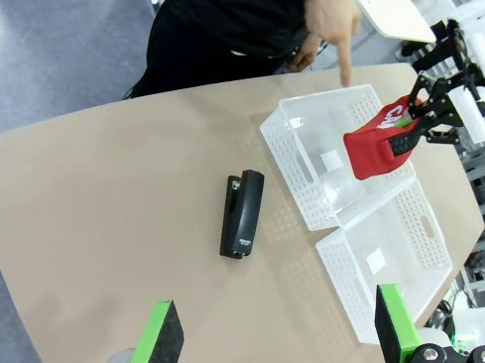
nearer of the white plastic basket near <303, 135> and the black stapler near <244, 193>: the black stapler
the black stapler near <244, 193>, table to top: 5.3 cm
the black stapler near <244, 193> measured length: 11.7 cm
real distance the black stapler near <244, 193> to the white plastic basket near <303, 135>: 22.5 cm
